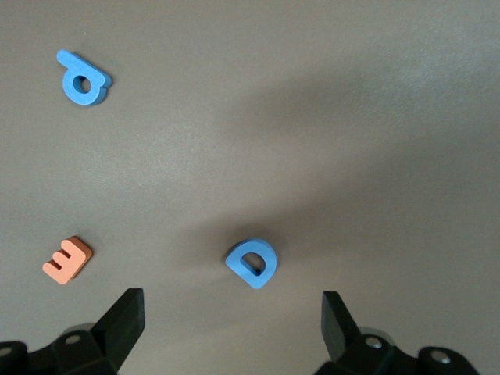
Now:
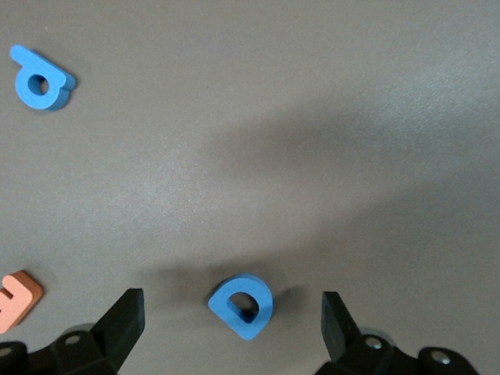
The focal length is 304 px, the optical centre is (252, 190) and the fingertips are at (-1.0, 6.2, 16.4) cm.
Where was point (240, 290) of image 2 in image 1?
[251, 250]
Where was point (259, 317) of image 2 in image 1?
[266, 271]
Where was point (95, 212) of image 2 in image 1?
[132, 189]
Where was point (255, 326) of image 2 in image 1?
[263, 278]
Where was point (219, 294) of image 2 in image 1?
[234, 254]
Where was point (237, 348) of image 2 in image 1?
[248, 294]
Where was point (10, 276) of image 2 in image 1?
[67, 240]
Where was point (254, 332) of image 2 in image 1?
[262, 282]
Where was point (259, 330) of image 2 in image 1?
[266, 281]
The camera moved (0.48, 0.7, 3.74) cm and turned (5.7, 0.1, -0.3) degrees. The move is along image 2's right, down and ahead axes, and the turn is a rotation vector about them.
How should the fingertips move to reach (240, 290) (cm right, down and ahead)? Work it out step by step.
In image 1: (251, 250)
Lens distortion: small
With the camera's turn undone = (251, 250) rotated by (-5.7, -0.1, 0.3) degrees = (250, 282)
Disparity in x = 250 − 240 = 10 px
Pixels from centre = 250 − 252 = -2 px
Depth = (focal length × move right − pixels from centre × move ahead) ÷ disparity = (304 × 0.48 − (-2) × 3.74) ÷ 10 = (145.92 − (-7.48)) ÷ 10 = 153.4 ÷ 10 = 15.3 cm
Right of the camera = (x − centre x) × depth ÷ focal length = (240 − 252) × 15.3 ÷ 304 = -0.6 cm
Down from the camera = (y − centre y) × depth ÷ focal length = (290 − 190) × 15.3 ÷ 304 = 5.0 cm
From the fingertips = (right, down, depth) − fingertips = (-0.6, 5.0, 15.3) − (-1.0, 6.2, 16.4) = (0.4, -1.2, -1.1) cm
If I closed now, would that point be between the fingertips? maybe
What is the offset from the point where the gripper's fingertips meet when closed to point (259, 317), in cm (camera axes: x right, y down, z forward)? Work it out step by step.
In image 1: (266, 271)
Lens distortion: small
With the camera's turn undone = (266, 271) rotated by (-5.7, -0.1, 0.3) degrees = (265, 304)
Disparity in y = 304 − 317 = -13 px
Pixels from centre = 304 − 190 = 114 px
Depth = (focal length × move down − pixels from centre × move ahead) ÷ disparity = (304 × 0.7 − 114 × 3.74) ÷ (-13) = (212.8 − 426.36) ÷ (-13) = -213.56 ÷ (-13) = 16.4 cm
Right of the camera = (x − centre x) × depth ÷ focal length = (259 − 252) × 16.4 ÷ 304 = 0.4 cm
Down from the camera = (y − centre y) × depth ÷ focal length = (317 − 190) × 16.4 ÷ 304 = 6.9 cm
From the fingertips = (right, down, depth) − fingertips = (0.4, 6.9, 16.4) − (-1.0, 6.2, 16.4) = (1.4, 0.7, 0.0) cm
If I closed now, would that point be between the fingertips? yes
